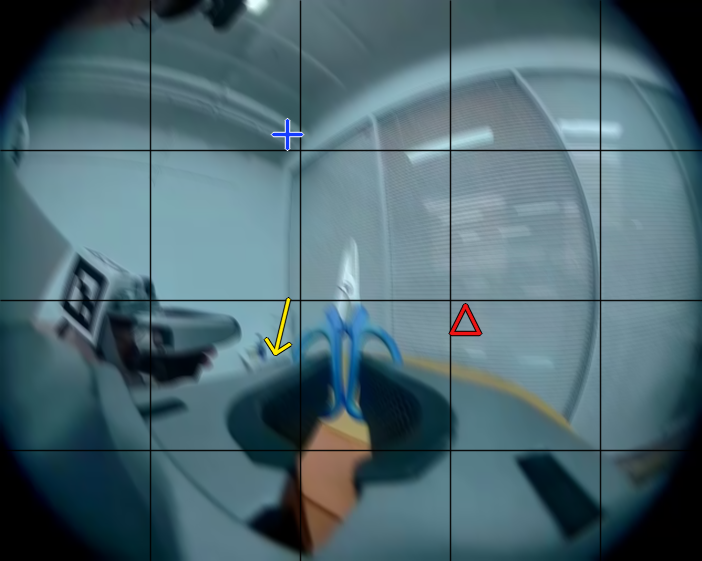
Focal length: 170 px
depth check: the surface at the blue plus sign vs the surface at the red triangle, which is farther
The surface at the blue plus sign

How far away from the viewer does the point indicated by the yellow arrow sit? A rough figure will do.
150 centimetres

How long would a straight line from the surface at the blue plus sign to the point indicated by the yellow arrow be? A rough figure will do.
243 centimetres

